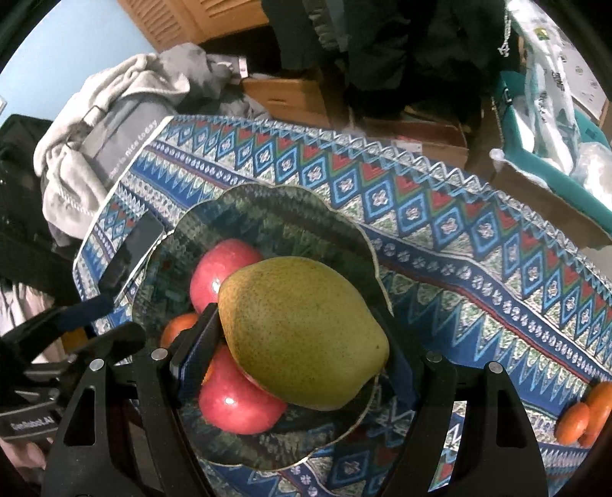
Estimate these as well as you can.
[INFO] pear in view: yes
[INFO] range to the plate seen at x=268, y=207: 0.254 m
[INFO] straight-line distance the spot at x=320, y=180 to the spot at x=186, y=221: 0.151 m
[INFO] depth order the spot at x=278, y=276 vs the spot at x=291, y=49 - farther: the spot at x=291, y=49
